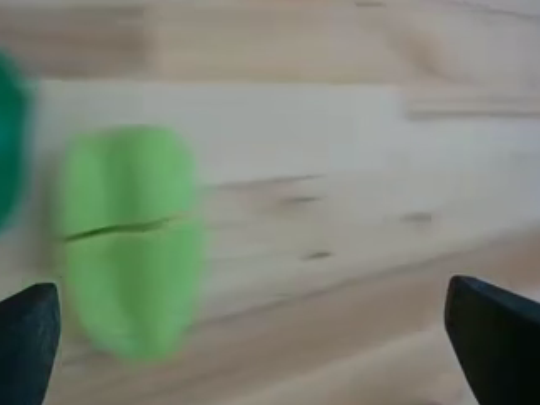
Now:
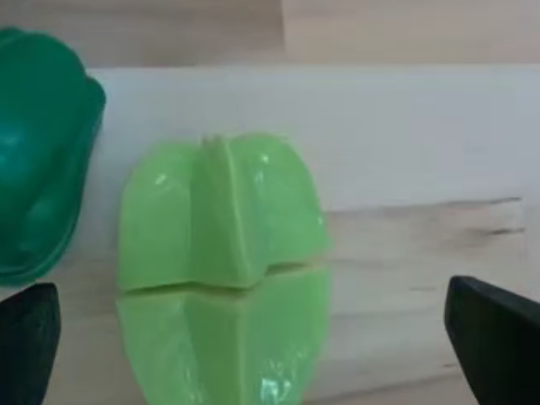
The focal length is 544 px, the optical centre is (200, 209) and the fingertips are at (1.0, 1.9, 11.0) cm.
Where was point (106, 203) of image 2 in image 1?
[37, 177]
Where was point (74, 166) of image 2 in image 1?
[16, 150]
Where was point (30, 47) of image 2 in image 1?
out of view
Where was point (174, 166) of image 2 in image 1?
[95, 149]
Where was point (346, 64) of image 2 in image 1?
[197, 81]
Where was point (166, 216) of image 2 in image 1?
[94, 182]
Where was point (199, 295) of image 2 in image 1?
[123, 234]
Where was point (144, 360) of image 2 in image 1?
[83, 288]
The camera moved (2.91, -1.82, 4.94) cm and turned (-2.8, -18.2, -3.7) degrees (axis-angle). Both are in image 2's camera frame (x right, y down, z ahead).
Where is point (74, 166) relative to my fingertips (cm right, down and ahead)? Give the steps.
Match in image 1: (16, 150)
Lens distortion: small
Corrected for the turn = (16, 150) rotated by (2.8, 18.2, 3.7) degrees = (199, 121)
Disparity in x = 199 - 74 = 125 px
Pixels from centre = 199 - 200 = -1 px
Depth = (focal length * move right - pixels from centre * move ahead) / disparity = (544 * 2.91 - (-1) * 4.94) / 125 = (1583.04 - (-4.94)) / 125 = 1587.98 / 125 = 12.7 cm
Right of the camera = (x - centre x) * depth / focal length = (74 - 200) * 12.7 / 544 = -2.9 cm
Down from the camera = (y - centre y) * depth / focal length = (166 - 209) * 12.7 / 544 = -1.0 cm
Offset = (right, down, depth) - fingertips = (-2.9, -1.0, 12.7) - (1.0, 1.9, 11.0) = (-3.9, -2.9, 1.7) cm
If I closed now, would that point be between the fingertips? no
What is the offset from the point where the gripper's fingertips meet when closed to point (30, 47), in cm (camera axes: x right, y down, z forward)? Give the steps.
Match in image 1: out of view, so can't triangulate
Depth ≈ 11.2 cm
Right of the camera = (x - centre x) * depth / focal length = (30 - 200) * 11.2 / 544 = -3.5 cm
Down from the camera = (y - centre y) * depth / focal length = (47 - 209) * 11.2 / 544 = -3.3 cm
Offset = (right, down, depth) - fingertips = (-3.5, -3.3, 11.2) - (1.0, 1.9, 11.0) = (-4.5, -5.2, 0.2) cm
If I closed now, would that point be between the fingertips? no
